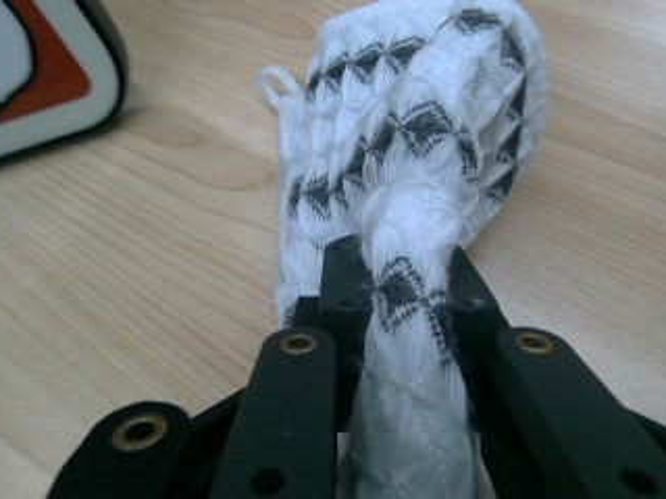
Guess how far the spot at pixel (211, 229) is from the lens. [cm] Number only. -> 15.0
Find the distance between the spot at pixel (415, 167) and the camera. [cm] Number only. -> 8.1
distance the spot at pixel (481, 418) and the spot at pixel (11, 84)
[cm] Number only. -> 17.2
